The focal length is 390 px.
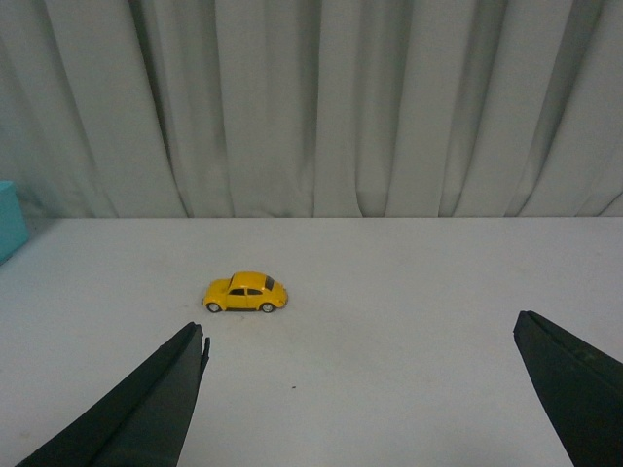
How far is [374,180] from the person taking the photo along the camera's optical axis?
647 mm

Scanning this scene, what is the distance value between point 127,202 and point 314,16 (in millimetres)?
417

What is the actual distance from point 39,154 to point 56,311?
0.285 m

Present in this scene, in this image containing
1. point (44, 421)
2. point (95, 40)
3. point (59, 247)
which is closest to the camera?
point (44, 421)

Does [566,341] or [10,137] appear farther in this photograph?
[10,137]

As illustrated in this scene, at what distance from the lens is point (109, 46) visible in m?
0.512

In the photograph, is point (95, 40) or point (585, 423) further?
point (95, 40)

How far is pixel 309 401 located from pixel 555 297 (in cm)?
35.2

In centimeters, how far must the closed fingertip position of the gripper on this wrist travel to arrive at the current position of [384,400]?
30.4

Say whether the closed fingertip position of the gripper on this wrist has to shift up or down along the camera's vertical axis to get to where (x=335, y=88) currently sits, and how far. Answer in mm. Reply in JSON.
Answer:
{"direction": "up", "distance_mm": 233}

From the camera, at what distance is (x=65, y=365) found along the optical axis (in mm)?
410

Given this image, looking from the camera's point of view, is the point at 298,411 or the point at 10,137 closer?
the point at 298,411

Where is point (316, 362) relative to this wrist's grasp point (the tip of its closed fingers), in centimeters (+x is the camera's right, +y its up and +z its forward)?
(-0.3, -10.9, 30.9)

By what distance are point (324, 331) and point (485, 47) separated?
1.464 ft

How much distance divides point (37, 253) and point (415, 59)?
2.083 feet

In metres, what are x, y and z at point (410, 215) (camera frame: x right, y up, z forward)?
(0.168, 0.039, 0.663)

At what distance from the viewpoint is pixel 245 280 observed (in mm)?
463

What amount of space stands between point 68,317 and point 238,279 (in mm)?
217

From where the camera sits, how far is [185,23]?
507 mm

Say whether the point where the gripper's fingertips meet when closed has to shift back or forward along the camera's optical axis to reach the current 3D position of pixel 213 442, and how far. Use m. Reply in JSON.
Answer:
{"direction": "forward", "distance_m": 0.234}

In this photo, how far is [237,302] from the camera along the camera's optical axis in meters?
0.461

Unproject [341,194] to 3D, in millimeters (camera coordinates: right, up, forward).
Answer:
(48, 73, 640)

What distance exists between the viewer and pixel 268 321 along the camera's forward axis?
0.463 m

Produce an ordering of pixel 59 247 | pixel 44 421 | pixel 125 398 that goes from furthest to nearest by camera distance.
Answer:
pixel 59 247 → pixel 44 421 → pixel 125 398

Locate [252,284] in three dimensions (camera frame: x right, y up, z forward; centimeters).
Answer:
(-7.0, -5.5, 45.7)

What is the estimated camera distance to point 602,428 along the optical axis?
0.241 feet

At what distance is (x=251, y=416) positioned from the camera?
0.354m
